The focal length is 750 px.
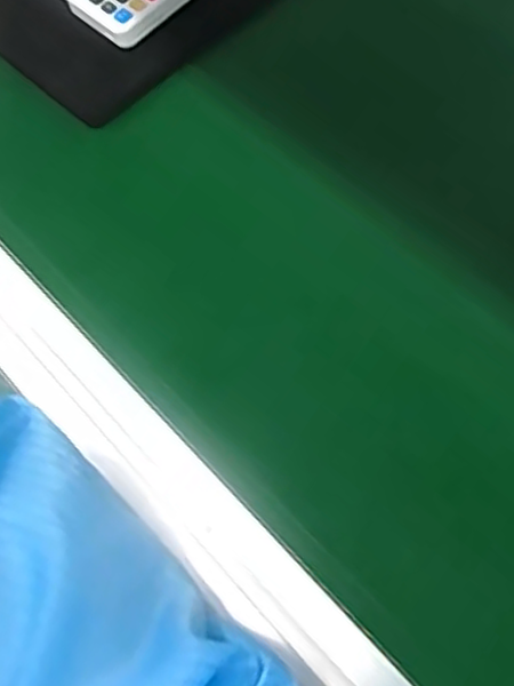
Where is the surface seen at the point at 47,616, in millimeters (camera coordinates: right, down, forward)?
(-66, 85, 263)

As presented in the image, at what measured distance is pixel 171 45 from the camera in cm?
46.1

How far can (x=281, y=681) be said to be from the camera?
0.272 m

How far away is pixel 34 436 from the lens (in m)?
0.311

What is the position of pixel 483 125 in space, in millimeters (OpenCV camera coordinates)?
(247, -238, 782)

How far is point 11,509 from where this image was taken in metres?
0.283

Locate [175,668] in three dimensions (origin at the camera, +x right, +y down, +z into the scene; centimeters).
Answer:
(-2.5, 10.1, 26.6)

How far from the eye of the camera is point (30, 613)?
26.7cm

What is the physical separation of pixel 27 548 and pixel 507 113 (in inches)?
26.90

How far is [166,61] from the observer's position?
1.505 ft

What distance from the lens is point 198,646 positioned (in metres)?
0.271

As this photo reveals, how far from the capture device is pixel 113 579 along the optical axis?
0.288 meters

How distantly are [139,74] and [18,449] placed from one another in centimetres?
25.3

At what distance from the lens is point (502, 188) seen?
2.560 feet
